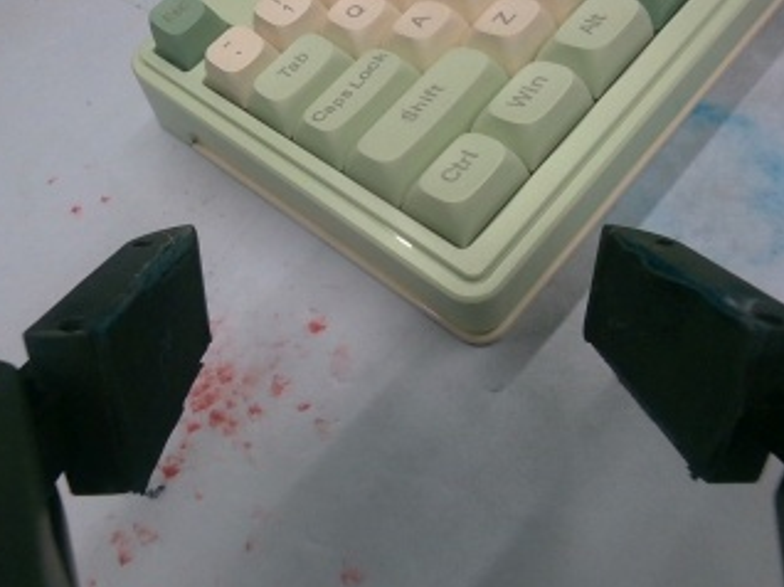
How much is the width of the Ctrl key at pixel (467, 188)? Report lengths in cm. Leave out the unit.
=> 2
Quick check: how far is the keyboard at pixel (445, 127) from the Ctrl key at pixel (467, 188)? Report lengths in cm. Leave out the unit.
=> 2
